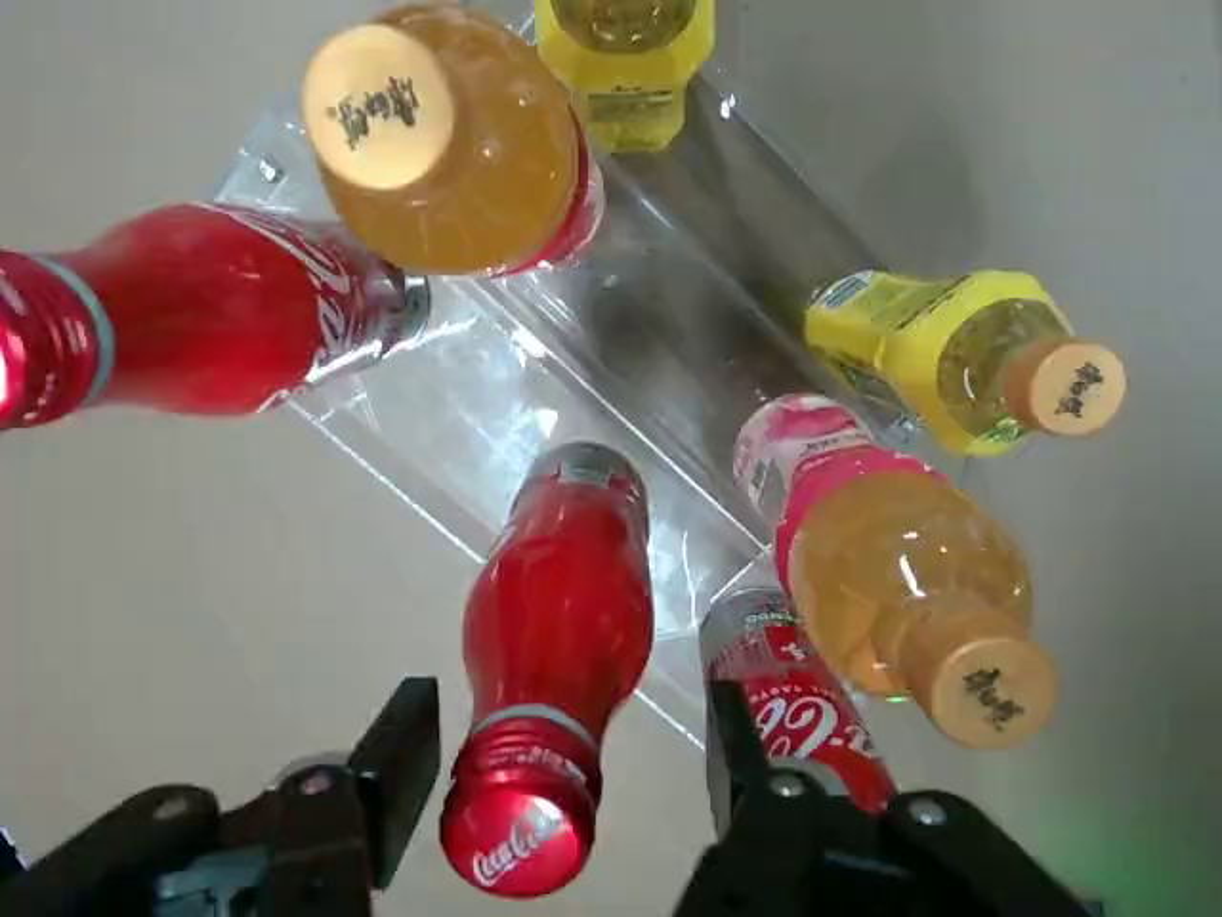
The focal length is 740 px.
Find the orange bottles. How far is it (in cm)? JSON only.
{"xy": [867, 575], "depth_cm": 20.2}
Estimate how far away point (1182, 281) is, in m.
0.421
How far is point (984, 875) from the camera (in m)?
0.085
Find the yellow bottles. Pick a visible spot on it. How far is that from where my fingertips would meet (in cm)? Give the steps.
Where the fingertips would meet: at (575, 709), depth ≈ 15.6 cm
Yellow bottles: at (915, 344), depth ≈ 27.1 cm
Ahead = object depth - fingertip depth = 27.1 - 15.6 = 11.5 cm
Right of the fingertips ≈ 11.9 cm
Down from the fingertips ≈ -9.6 cm
Straight-line distance = sqrt(ahead^2 + right^2 + down^2) = sqrt(11.5^2 + 11.9^2 + (-9.6)^2) = 19.1 cm
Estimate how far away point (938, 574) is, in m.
0.196
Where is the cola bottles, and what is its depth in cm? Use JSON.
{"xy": [560, 640], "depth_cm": 16.9}
